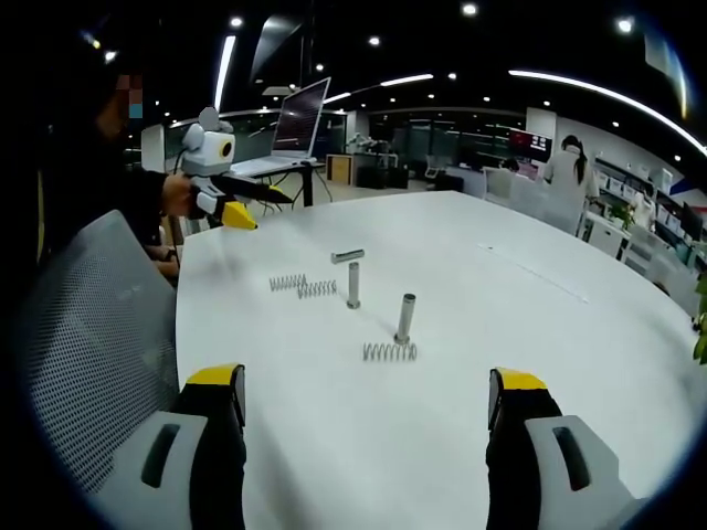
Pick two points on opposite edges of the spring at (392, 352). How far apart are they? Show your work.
Actual span ≈ 5.5 cm
Edge pixels: (363, 352), (417, 352)
Apparent span = 417 - 363 = 54 px
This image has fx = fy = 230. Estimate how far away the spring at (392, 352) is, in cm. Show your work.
Distance from the camera = focal length · actual span / apparent span = 230 · 5.5 / 54 = 23.4 cm
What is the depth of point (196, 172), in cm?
24.5
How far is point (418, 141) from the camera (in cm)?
495.1
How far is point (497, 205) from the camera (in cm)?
91.9
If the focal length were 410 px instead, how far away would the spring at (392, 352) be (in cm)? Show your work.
Distance from the camera = focal length · actual span / apparent span = 410 · 5.5 / 54 = 41.8 cm
